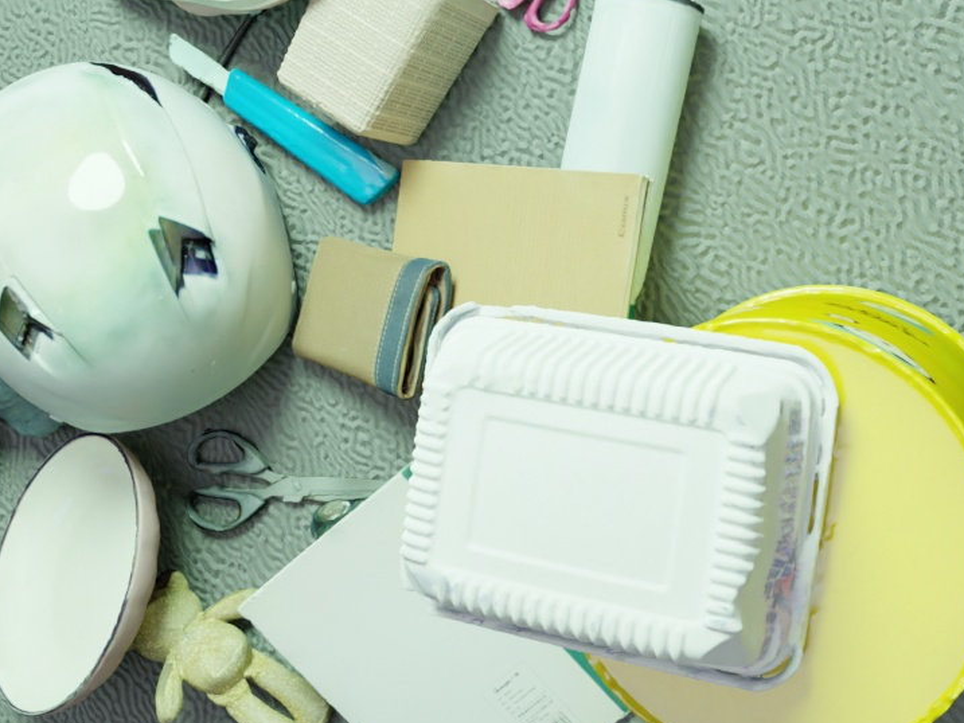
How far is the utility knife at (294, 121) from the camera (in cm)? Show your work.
Edge pixels: (169, 47), (386, 192)
Real span parallel to the image plane ≈ 18.0 cm
Apparent span = √((386 − 169)² + (192 − 47)²) = 261 px
Focal length ≈ 1230 px
Depth = focal length × real span ÷ apparent span = 1230 × 18.0 ÷ 261 = 84.8 cm
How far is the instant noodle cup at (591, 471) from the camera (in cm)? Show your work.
Edge pixels: (412, 452), (826, 518)
Real span parallel to the image plane ≈ 16.5 cm
Apparent span = √((826 − 412)² + (518 − 452)²) = 419 px
Depth = focal length × real span ÷ apparent span = 1230 × 16.5 ÷ 419 = 48.4 cm
